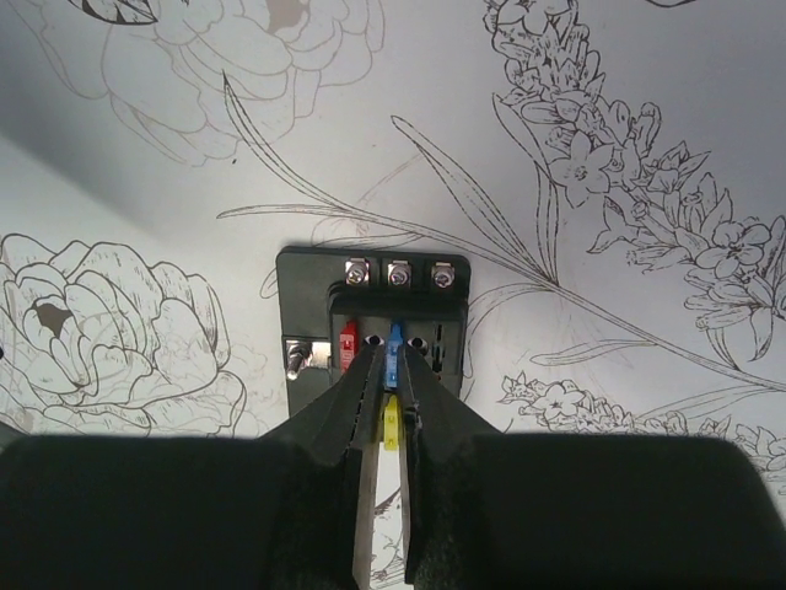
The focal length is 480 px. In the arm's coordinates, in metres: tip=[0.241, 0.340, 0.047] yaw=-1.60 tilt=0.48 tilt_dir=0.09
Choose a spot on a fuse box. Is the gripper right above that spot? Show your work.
Fuse box: at (373, 307)
Where the gripper would land: (384, 325)
Error right in the picture: about -0.004 m
Error up in the picture: about 0.006 m
Picture right, in the arm's axes = (cos(yaw), sin(yaw)) = (cos(-1.60), sin(-1.60)) = (-0.029, -1.000)
Picture up, in the arm's axes = (-sin(yaw), cos(yaw)) = (1.000, -0.029)
Move = error right * picture right + error up * picture up = -0.004 * (-0.029, -1.000) + 0.006 * (1.000, -0.029) = (0.006, 0.004) m
New position = tip + move = (0.241, 0.340) + (0.006, 0.004) = (0.247, 0.344) m
Distance to move = sqrt(0.006^2 + 0.004^2) = 0.007 m
Lined up (within 0.02 m)? 0.007 < 0.02, so yes
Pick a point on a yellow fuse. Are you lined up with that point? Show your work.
Yellow fuse: at (389, 424)
Where the gripper would land: (384, 325)
Error right in the picture: about 0.002 m
Error up in the picture: about -0.036 m
Picture right, in the arm's axes = (cos(yaw), sin(yaw)) = (cos(-1.60), sin(-1.60)) = (-0.029, -1.000)
Picture up, in the arm's axes = (-sin(yaw), cos(yaw)) = (1.000, -0.029)
Move = error right * picture right + error up * picture up = 0.002 * (-0.029, -1.000) + (-0.036) * (1.000, -0.029) = (-0.036, -0.001) m
New position = tip + move = (0.241, 0.340) + (-0.036, -0.001) = (0.205, 0.339) m
Distance to move = sqrt((-0.036)^2 + (-0.001)^2) = 0.036 m
Lined up (within 0.02 m)? 0.036 >= 0.02, so no
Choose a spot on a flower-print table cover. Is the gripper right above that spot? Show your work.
Flower-print table cover: at (639, 111)
Where the gripper would land: (384, 325)
Error right in the picture: about 0.080 m
Error up in the picture: about 0.068 m
Picture right, in the arm's axes = (cos(yaw), sin(yaw)) = (cos(-1.60), sin(-1.60)) = (-0.029, -1.000)
Picture up, in the arm's axes = (-sin(yaw), cos(yaw)) = (1.000, -0.029)
Move = error right * picture right + error up * picture up = 0.080 * (-0.029, -1.000) + 0.068 * (1.000, -0.029) = (0.066, -0.082) m
New position = tip + move = (0.241, 0.340) + (0.066, -0.082) = (0.307, 0.258) m
Distance to move = sqrt(0.066^2 + (-0.082)^2) = 0.105 m
Lined up (within 0.02 m)? 0.105 >= 0.02, so no
